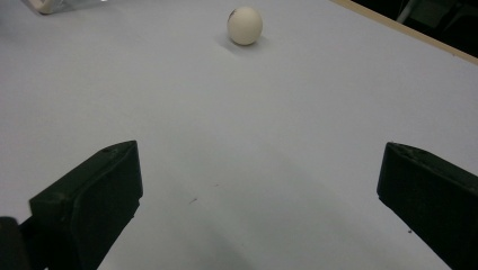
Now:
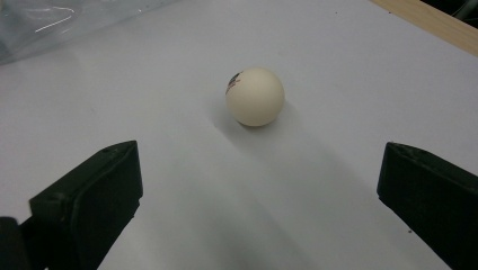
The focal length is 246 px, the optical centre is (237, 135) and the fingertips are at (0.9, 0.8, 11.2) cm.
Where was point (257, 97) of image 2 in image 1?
[247, 21]
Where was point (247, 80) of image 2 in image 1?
[241, 12]
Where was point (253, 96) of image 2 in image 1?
[244, 21]
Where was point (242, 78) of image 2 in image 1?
[238, 10]
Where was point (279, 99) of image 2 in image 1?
[259, 26]
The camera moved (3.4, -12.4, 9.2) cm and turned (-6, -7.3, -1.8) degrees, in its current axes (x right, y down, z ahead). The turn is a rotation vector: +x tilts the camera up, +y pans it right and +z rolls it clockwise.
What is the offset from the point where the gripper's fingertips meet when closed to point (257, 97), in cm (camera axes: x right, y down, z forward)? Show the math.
In image 1: (247, 21)
Lens distortion: small
With the camera's turn undone = (247, 21) rotated by (6, 7.3, 1.8) degrees = (285, -13)
Parallax in y = -13 - 97 = -110 px
Pixels from centre = -13 - 135 = -148 px
Depth = (focal length × move down - pixels from centre × move ahead) / parallax = (246 × (-12.4) - (-148) × 9.2) / (-110) = (-3050.4 - (-1361.6)) / (-110) = -1688.8 / (-110) = 15.4 cm
Right of the camera = (x - centre x) × depth / focal length = (257 - 237) × 15.4 / 246 = 1.3 cm
Down from the camera = (y - centre y) × depth / focal length = (97 - 135) × 15.4 / 246 = -2.4 cm
From the fingertips = (right, down, depth) - fingertips = (1.3, -2.4, 15.4) - (0.9, 0.8, 11.2) = (0.4, -3.2, 4.2) cm
Would the fingertips close on that exact spot? no
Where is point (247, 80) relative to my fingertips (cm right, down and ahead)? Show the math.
In image 1: (241, 12)
Lens distortion: small
With the camera's turn undone = (241, 12) rotated by (6, 7.3, 1.8) degrees = (278, -23)
Parallax in y = -23 - 80 = -103 px
Pixels from centre = -23 - 135 = -158 px
Depth = (focal length × move down - pixels from centre × move ahead) / parallax = (246 × (-12.4) - (-158) × 9.2) / (-103) = (-3050.4 - (-1453.6)) / (-103) = -1596.8 / (-103) = 15.5 cm
Right of the camera = (x - centre x) × depth / focal length = (247 - 237) × 15.5 / 246 = 0.6 cm
Down from the camera = (y - centre y) × depth / focal length = (80 - 135) × 15.5 / 246 = -3.5 cm
From the fingertips = (right, down, depth) - fingertips = (0.6, -3.5, 15.5) - (0.9, 0.8, 11.2) = (-0.3, -4.3, 4.3) cm
Would the fingertips close on that exact spot? no
